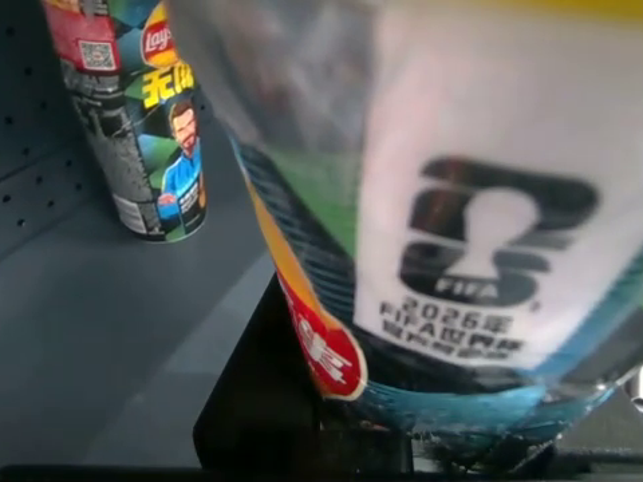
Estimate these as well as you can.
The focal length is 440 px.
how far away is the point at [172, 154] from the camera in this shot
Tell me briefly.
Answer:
Looking through the camera, the point at [172, 154] is about 0.317 m away.
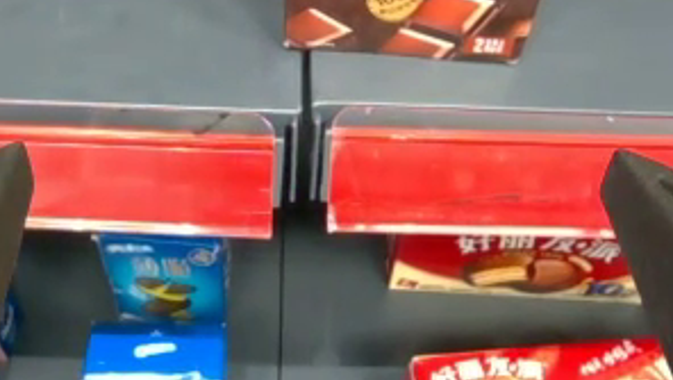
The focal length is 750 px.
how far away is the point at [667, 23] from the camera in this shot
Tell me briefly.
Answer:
Looking through the camera, the point at [667, 23] is about 0.313 m away.
